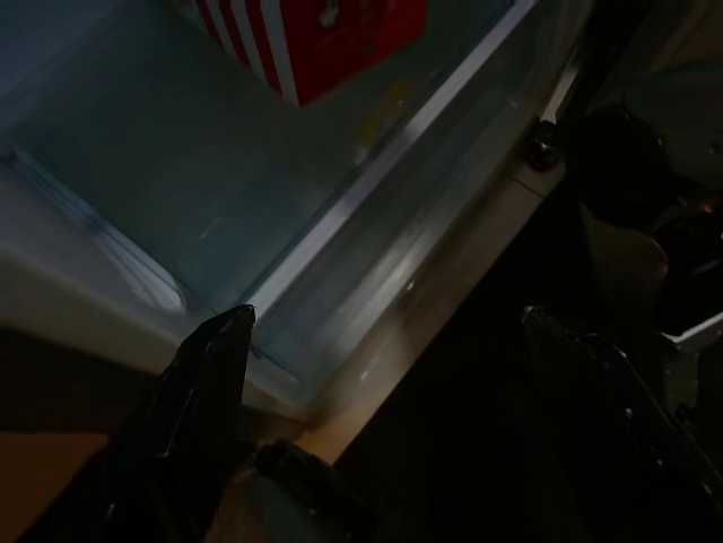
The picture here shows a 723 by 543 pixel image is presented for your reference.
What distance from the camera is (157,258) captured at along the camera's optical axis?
348 mm

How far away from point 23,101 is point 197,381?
448 mm

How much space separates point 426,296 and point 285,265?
17.23 inches

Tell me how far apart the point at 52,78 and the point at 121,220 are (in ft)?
0.529

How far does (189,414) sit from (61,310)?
3.05 inches

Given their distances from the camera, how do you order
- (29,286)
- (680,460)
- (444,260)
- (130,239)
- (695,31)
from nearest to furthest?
(680,460) < (29,286) < (130,239) < (695,31) < (444,260)

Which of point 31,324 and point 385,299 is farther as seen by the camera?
point 385,299

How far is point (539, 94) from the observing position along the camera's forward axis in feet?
2.108

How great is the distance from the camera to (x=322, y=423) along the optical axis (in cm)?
66.7

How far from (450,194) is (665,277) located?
1.005 feet

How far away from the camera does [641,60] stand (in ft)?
1.651

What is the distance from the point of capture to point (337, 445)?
0.657 metres

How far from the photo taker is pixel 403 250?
60.8 centimetres

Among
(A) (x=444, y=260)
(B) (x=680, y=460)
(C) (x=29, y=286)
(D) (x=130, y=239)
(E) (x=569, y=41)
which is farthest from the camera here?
(A) (x=444, y=260)

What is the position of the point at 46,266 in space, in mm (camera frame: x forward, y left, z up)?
(118, 82, 1)

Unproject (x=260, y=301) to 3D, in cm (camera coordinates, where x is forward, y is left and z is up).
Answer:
(30.5, 6.9, -2.0)

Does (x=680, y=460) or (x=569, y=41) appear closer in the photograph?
(x=680, y=460)

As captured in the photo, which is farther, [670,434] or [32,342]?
[32,342]

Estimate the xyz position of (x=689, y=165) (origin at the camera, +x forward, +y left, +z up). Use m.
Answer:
(0.300, -0.213, 0.069)

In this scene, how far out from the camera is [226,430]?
8.8cm

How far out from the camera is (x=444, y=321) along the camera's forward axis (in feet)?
2.319

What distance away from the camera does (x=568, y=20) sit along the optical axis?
0.510 metres
